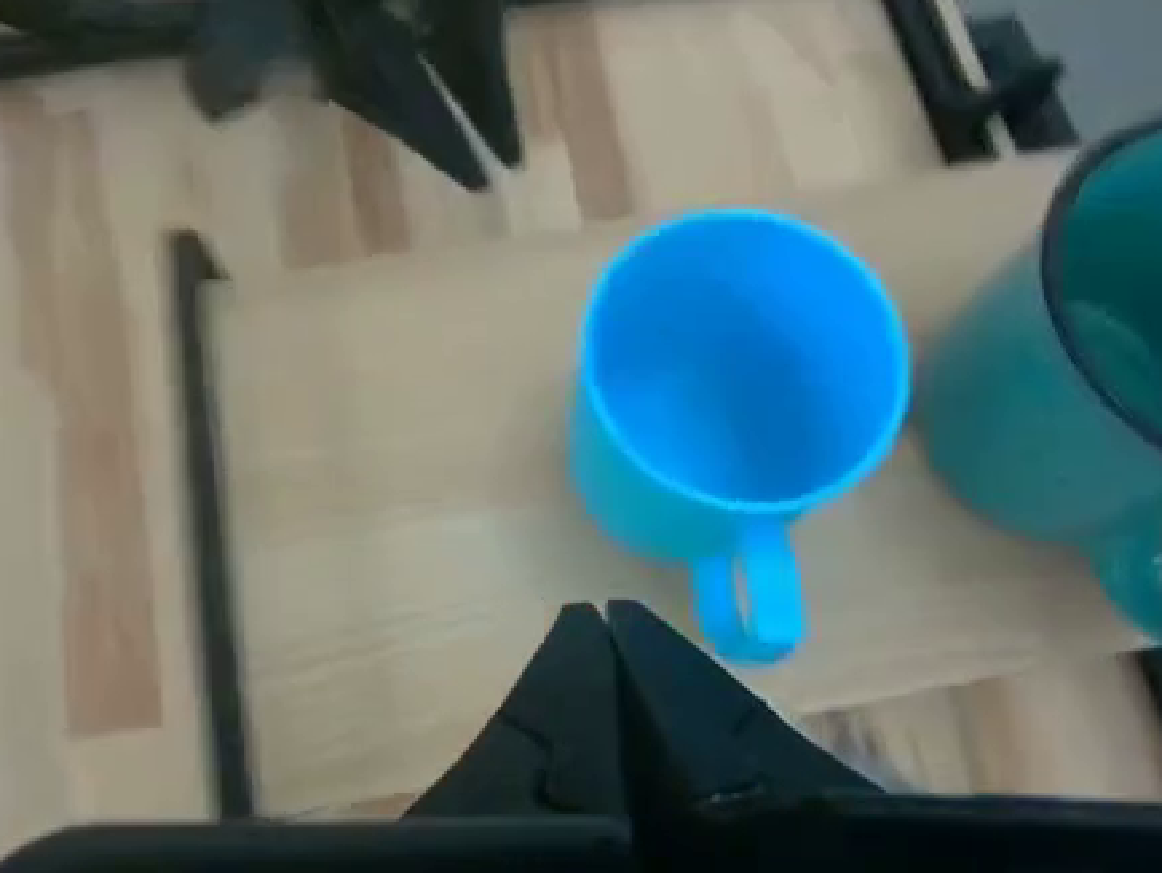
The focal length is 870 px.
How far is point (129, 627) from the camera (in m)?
0.441
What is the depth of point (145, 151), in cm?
52.5
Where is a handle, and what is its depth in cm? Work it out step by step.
Position in the image: (753, 630)
Endpoints: (740, 535), (756, 662)
Apparent span = √((756 - 740)² + (662 - 535)²) = 128 px
Physical span ≈ 3.5 cm
Distance = focal length · physical span / apparent span = 870 · 3.5 / 128 = 23.8 cm
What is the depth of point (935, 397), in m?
0.309
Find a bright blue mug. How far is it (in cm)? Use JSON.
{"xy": [742, 352], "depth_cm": 27.7}
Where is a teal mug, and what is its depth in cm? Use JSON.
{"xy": [1139, 373], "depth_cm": 31.0}
